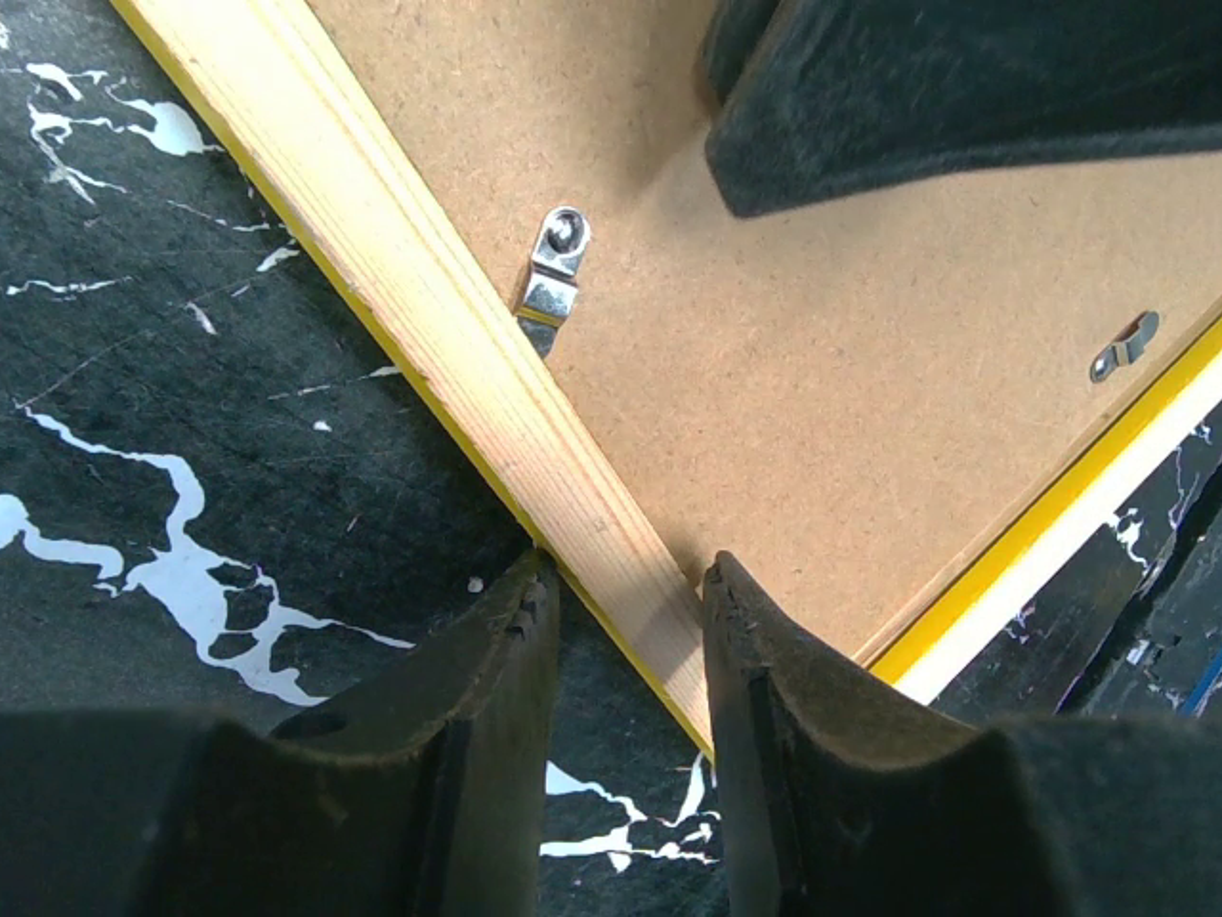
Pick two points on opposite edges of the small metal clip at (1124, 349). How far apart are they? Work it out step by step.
True span ≈ 2.2 cm
Opposite edges: (1092, 380), (1158, 319)
Apparent span = sqrt((1158 - 1092)^2 + (380 - 319)^2) = 90 px
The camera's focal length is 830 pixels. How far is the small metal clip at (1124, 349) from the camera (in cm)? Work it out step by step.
Depth = focal length * true span / apparent span = 830 * 2.2 / 90 = 20.3 cm
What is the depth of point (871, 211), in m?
0.149
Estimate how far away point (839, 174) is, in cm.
9.8
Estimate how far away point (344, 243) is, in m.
0.100
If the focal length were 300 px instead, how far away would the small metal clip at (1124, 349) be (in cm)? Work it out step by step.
Depth = focal length * true span / apparent span = 300 * 2.2 / 90 = 7.3 cm
